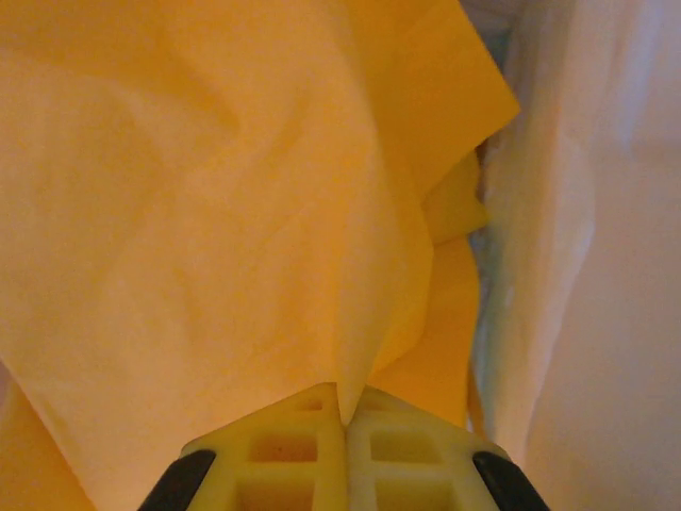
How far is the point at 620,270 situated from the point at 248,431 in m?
0.068

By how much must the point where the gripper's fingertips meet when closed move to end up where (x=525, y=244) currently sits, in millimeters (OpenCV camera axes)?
(64, -38, 52)

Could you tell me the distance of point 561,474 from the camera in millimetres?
84

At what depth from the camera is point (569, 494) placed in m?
0.080

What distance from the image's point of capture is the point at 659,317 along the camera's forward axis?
0.189 feet

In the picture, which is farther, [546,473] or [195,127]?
[195,127]

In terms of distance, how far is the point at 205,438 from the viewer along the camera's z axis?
0.068 metres

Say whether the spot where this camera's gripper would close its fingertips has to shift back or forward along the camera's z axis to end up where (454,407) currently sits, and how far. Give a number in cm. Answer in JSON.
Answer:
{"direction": "forward", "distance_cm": 4.2}

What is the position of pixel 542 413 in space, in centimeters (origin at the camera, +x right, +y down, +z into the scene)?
(4.8, 3.7, 9.8)

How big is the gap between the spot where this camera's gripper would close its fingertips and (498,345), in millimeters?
82

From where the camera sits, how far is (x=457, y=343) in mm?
146

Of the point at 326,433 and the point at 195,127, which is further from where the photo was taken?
the point at 195,127

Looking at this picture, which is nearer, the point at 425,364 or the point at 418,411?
the point at 418,411

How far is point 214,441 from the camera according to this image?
6.7 cm

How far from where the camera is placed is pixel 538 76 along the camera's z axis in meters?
0.150

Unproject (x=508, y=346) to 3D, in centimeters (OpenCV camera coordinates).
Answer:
(5.9, 3.1, 14.4)

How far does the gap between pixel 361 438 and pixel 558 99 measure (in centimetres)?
10.7

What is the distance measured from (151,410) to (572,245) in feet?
0.454

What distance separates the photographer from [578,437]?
3.02 inches

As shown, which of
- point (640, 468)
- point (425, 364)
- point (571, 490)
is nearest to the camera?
point (640, 468)

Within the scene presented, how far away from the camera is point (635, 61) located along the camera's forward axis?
0.223 ft

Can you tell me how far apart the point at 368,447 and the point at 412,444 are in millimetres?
10

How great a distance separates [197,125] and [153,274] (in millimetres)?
48

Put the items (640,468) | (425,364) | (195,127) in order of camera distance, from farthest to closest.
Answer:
1. (425,364)
2. (195,127)
3. (640,468)

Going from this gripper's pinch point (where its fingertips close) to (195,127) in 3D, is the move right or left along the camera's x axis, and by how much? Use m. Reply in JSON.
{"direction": "left", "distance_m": 0.042}

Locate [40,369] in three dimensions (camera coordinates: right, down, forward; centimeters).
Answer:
(-10.2, 3.9, 14.1)

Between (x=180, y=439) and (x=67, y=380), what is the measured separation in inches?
1.73
